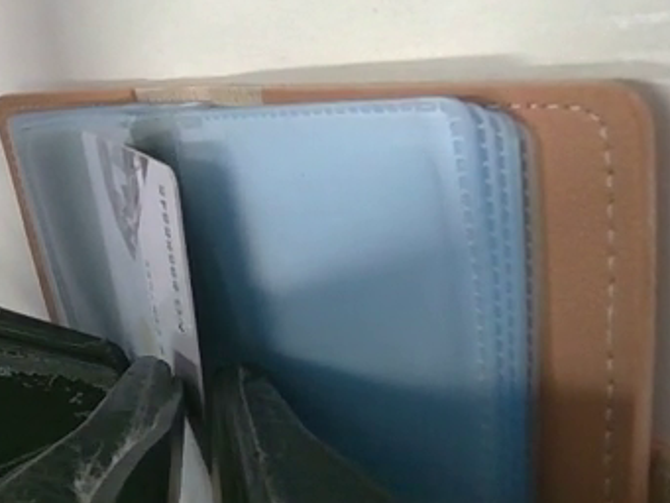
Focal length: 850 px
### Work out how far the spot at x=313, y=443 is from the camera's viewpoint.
I'd say 4.0 inches.

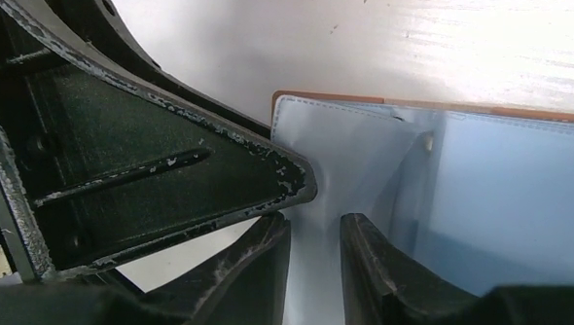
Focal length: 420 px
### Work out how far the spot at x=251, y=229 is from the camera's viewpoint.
I'd say 4.8 inches.

